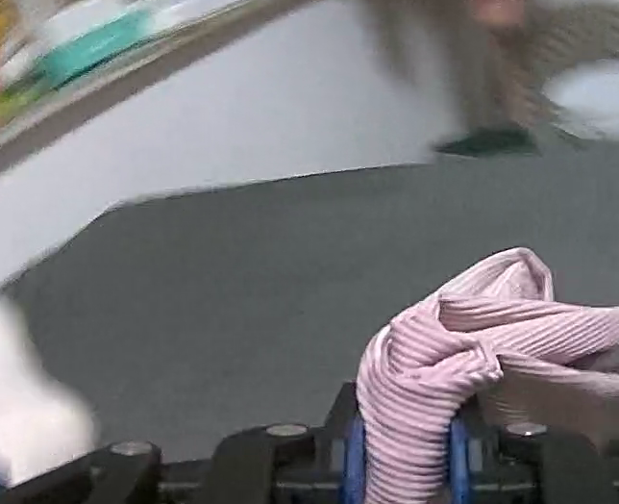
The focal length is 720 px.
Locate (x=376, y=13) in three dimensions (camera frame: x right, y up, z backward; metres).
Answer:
(0.128, 0.484, -1.404)

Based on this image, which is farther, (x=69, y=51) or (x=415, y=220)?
(x=69, y=51)

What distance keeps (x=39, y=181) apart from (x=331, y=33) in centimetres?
67.5

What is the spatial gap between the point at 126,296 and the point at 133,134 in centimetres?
38.8

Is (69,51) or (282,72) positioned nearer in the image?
(69,51)

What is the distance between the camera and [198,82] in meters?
1.015

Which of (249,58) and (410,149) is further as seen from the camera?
(410,149)

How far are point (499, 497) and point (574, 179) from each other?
0.426 m

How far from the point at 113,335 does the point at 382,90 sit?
100.1 cm

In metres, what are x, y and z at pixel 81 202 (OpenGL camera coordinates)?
(-0.280, 0.059, -0.847)

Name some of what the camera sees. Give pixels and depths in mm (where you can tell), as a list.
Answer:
- cluttered shelf (32,15): 892 mm
- woven basket (608,63)
- pink ribbed garment (474,362)

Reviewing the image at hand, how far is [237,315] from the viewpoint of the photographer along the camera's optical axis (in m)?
0.492

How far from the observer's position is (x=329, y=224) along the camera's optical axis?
0.561 m

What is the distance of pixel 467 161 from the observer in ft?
1.848

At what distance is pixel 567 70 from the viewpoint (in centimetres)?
149.6

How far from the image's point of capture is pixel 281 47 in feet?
3.830

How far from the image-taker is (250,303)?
50.0 cm

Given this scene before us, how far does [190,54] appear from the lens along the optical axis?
1.006 metres
